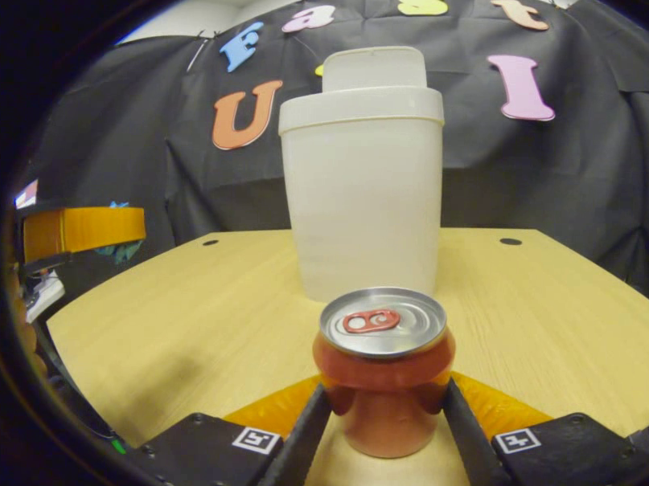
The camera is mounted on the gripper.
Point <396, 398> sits 85 mm from the camera.
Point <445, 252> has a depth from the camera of 484 mm.
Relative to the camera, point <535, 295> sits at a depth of 258 mm.
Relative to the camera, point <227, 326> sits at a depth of 302 mm.
